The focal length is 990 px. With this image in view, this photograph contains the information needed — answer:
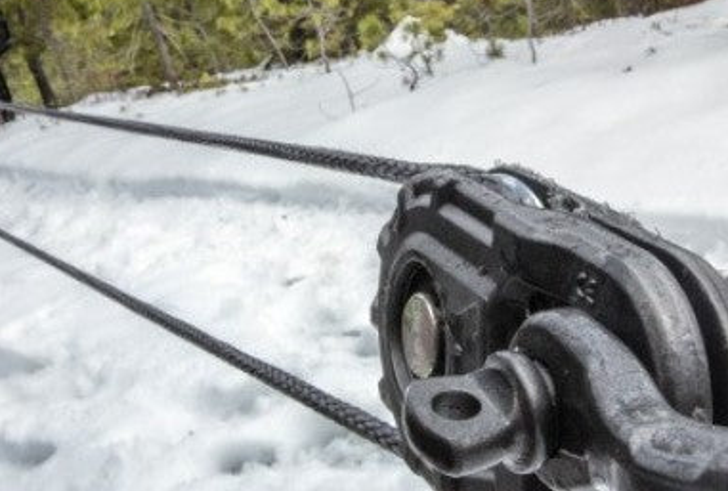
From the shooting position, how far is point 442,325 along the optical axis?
4.63 feet

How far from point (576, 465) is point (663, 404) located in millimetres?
186

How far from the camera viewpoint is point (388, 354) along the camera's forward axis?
162 centimetres

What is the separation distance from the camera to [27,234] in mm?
6392

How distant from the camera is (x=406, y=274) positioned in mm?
1516

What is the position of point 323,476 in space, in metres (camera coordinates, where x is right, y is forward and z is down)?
(-0.11, 2.83, 0.64)

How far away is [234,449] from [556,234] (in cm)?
209

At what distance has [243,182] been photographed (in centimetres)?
575

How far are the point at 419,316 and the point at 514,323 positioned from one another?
0.21 meters

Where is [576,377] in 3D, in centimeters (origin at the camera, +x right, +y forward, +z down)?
(22, 105, 13)

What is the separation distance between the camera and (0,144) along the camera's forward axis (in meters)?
9.66

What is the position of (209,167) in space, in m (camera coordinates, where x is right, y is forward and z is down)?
(-0.97, 6.17, -0.50)

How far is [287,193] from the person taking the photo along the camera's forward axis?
5.45m

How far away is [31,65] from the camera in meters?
27.2

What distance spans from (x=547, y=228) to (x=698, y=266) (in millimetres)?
190

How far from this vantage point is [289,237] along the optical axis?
4.88 metres
